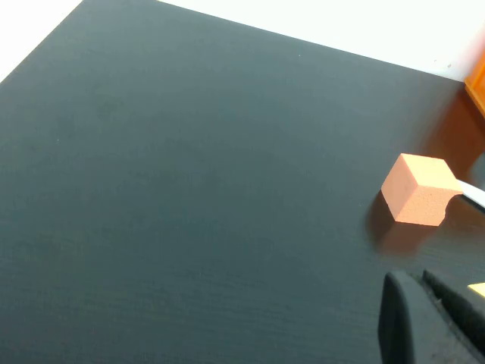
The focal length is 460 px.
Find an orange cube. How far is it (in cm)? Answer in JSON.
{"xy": [417, 190], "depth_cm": 32.9}
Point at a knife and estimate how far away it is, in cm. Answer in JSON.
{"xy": [474, 194], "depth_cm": 39.7}
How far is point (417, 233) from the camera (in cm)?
34.4
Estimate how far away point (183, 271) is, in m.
0.269
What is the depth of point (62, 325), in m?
0.228
